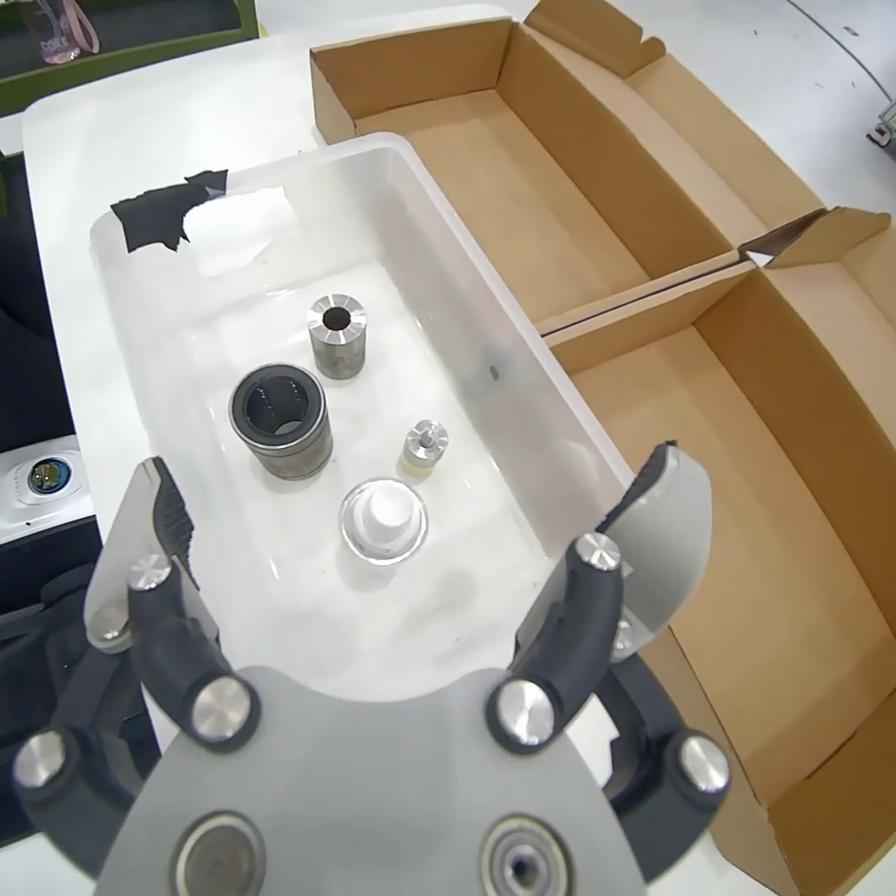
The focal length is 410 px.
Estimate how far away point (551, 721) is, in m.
0.05
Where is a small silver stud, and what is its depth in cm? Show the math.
Location: (425, 441)
Edge pixels: (403, 440), (439, 460)
Apparent span = √((439 - 403)² + (460 - 440)²) = 41 px
Actual span ≈ 2.4 cm
Distance from the camera = focal length × actual span / apparent span = 410 × 2.4 / 41 = 24.0 cm
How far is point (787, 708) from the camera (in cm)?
23.1
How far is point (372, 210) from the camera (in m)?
0.29
